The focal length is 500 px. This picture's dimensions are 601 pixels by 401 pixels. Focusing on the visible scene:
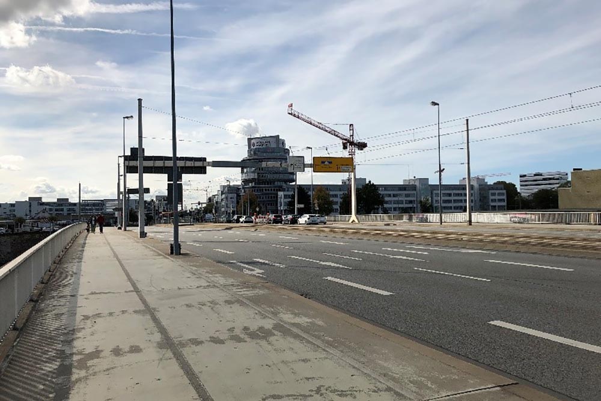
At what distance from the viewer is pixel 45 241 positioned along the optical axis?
46.2ft

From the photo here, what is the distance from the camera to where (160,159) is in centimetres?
5234

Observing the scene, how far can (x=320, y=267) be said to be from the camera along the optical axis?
15398mm

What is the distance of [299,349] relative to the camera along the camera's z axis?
6.00m

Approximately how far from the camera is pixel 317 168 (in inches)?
2421

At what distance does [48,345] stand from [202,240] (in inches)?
988

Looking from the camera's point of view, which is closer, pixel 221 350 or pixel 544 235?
pixel 221 350

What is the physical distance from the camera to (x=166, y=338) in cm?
665

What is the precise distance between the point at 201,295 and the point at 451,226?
39205mm

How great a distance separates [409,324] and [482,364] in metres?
2.03

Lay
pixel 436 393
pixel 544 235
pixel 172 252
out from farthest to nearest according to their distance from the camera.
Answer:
pixel 544 235, pixel 172 252, pixel 436 393

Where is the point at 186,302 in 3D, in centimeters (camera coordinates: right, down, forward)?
(-211, 187, 923)

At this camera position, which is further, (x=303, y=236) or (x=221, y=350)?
(x=303, y=236)

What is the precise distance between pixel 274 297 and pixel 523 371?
507 cm

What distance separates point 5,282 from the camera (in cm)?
679

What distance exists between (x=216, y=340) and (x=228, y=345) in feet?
1.00

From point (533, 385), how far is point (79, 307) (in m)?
7.46

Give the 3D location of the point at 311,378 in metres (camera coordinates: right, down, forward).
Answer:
(0.10, 1.77, 4.98)

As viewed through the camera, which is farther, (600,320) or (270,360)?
(600,320)

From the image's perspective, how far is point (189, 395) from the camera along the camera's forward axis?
15.0 ft

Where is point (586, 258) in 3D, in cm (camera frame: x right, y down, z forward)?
(921, 186, 1612)

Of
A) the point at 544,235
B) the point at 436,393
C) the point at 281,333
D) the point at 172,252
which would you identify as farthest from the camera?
the point at 544,235

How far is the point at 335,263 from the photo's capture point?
640 inches
